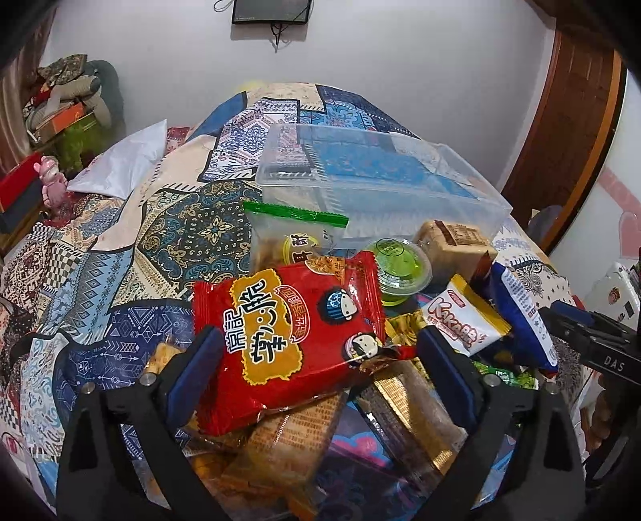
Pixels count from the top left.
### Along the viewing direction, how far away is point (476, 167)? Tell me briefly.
Roughly 1.683 meters.

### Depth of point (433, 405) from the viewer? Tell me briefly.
0.107 meters.

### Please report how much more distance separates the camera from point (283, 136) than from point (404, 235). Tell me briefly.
Around 0.063 meters deeper.

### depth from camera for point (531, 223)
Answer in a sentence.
Its depth is about 1.244 meters.

